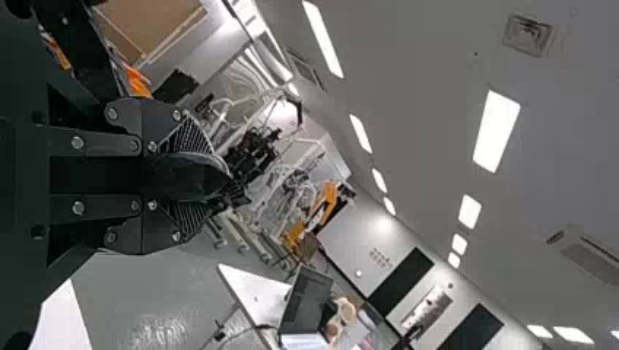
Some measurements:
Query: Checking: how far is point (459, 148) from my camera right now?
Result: 3698 mm.
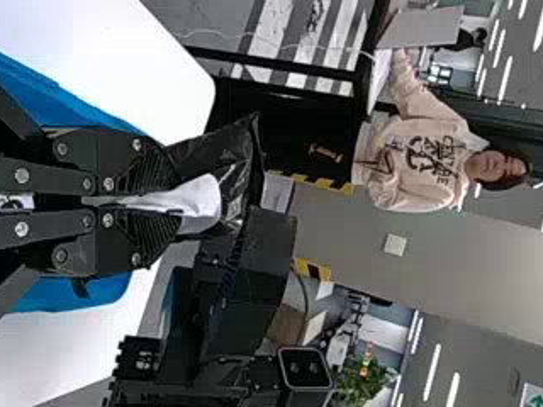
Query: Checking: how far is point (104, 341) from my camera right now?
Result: 646 mm.
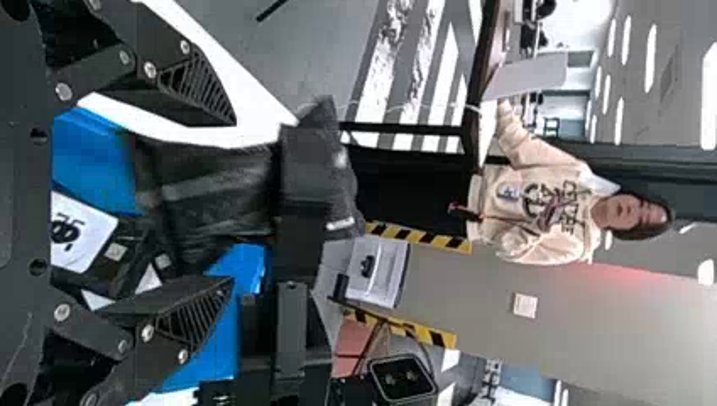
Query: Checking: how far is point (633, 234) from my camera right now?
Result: 1401 mm.
